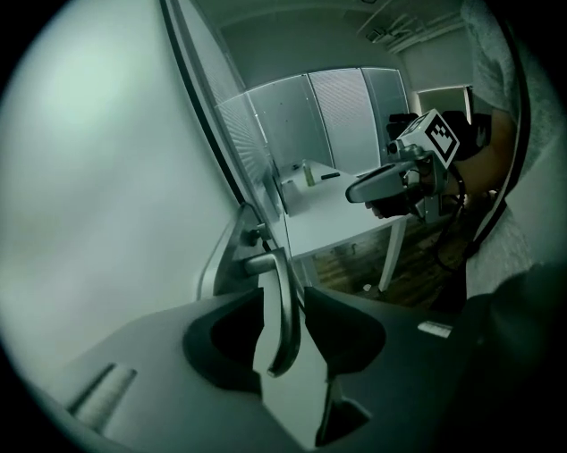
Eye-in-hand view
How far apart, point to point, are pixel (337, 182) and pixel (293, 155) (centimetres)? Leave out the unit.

178.1

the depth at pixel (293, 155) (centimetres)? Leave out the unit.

238.0

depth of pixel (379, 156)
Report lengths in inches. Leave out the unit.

93.7

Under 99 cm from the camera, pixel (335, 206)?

yes

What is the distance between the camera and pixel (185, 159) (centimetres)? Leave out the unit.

13.1

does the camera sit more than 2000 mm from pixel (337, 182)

no

